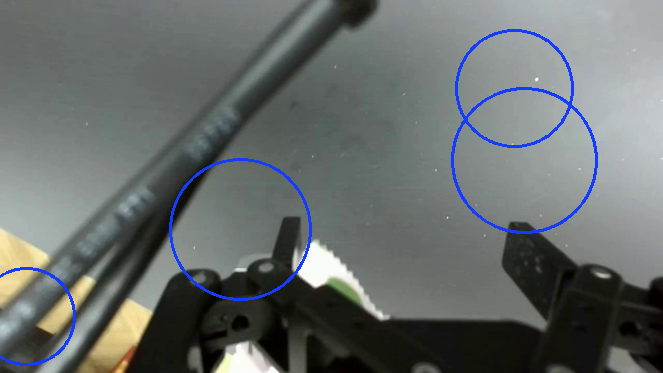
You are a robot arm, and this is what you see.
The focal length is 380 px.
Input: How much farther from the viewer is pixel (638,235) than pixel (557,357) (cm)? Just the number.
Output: 31.9
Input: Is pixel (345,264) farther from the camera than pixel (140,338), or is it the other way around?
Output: pixel (345,264)
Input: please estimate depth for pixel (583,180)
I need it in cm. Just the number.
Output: 36.8
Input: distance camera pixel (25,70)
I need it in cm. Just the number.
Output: 35.9
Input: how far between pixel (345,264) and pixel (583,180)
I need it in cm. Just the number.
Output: 25.7
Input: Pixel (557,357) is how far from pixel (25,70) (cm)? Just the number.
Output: 46.2
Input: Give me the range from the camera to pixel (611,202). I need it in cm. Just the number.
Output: 37.7
